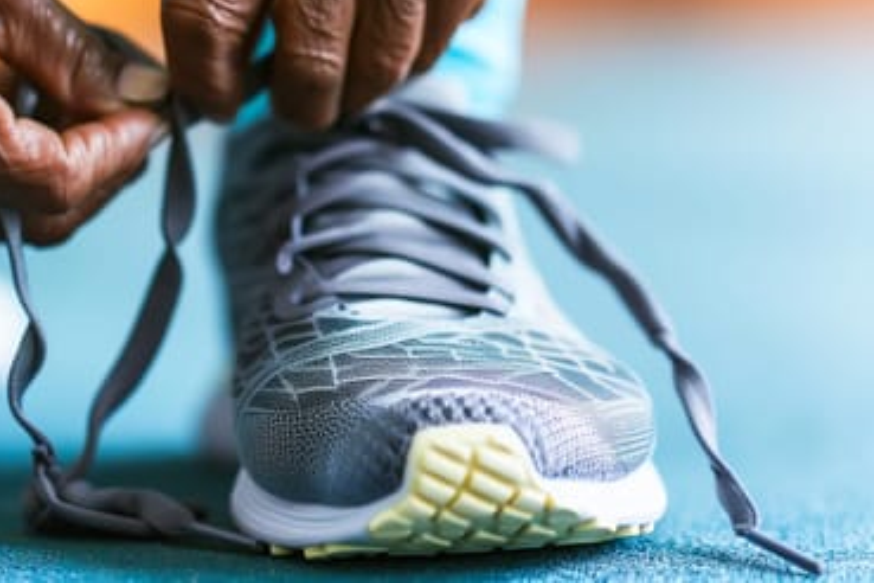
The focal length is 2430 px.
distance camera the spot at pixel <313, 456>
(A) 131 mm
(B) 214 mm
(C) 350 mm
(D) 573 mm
(D) 573 mm
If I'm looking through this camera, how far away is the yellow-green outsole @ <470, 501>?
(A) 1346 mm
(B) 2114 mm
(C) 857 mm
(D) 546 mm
(D) 546 mm
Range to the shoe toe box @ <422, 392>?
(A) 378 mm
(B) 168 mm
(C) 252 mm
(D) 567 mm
(D) 567 mm
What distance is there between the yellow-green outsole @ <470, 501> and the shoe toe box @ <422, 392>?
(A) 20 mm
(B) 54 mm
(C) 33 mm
(C) 33 mm
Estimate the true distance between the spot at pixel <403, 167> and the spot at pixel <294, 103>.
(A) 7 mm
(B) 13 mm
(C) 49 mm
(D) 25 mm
(C) 49 mm
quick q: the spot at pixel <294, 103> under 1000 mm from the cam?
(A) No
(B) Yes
(B) Yes
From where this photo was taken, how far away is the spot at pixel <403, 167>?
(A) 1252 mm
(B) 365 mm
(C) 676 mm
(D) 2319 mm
(C) 676 mm
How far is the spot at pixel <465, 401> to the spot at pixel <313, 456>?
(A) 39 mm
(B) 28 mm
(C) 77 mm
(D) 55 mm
(A) 39 mm
